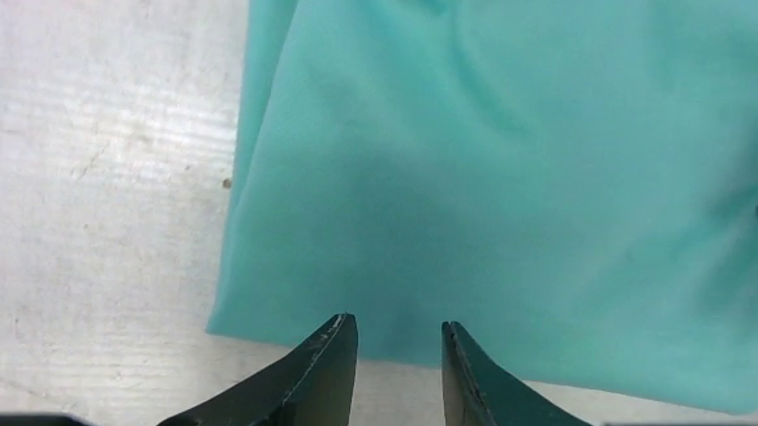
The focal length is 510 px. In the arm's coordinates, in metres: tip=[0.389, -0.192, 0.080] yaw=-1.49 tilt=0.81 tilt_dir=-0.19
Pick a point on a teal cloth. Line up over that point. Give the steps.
Teal cloth: pixel (528, 147)
Spot straight below the gripper: (367, 300)
Offset right in the picture ≈ 0.063 m
Offset up in the picture ≈ 0.060 m
Picture right, in the arm's axes = (cos(yaw), sin(yaw)) = (cos(-1.49), sin(-1.49)) = (0.081, -0.997)
Picture up, in the arm's axes = (-sin(yaw), cos(yaw)) = (0.997, 0.081)
Move = offset right * picture right + offset up * picture up = 0.063 * (0.081, -0.997) + 0.060 * (0.997, 0.081) = (0.065, -0.058) m
Goal = tip + move = (0.389, -0.192) + (0.065, -0.058) = (0.454, -0.250) m
Distance to move = sqrt(0.065^2 + (-0.058)^2) = 0.087 m
Lined up to begin with (within 0.02 m)? 0.087 >= 0.02, so no
